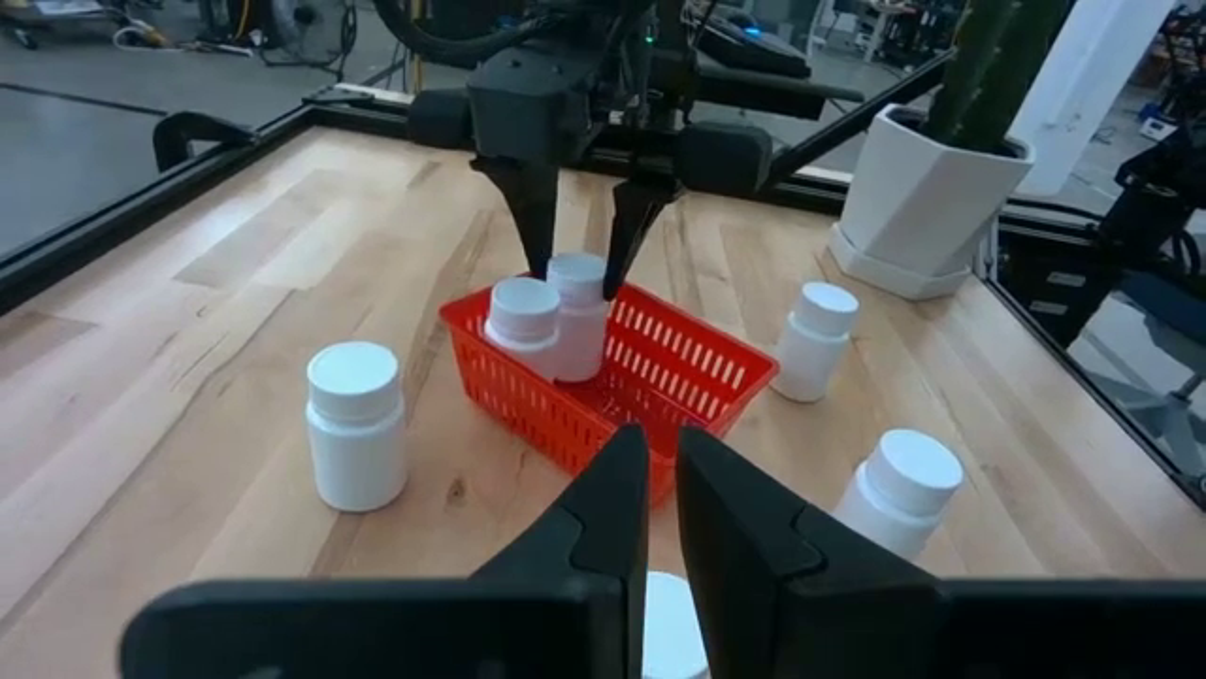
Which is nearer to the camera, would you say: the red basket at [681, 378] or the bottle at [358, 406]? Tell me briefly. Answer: The bottle, I think.
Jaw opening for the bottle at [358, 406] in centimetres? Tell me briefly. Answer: It measures about 3.6 centimeters.
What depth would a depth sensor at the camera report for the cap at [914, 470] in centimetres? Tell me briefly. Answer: About 25.6 centimeters from the camera.
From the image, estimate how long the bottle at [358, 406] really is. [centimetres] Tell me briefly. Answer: I'd guess 7.6 centimeters.
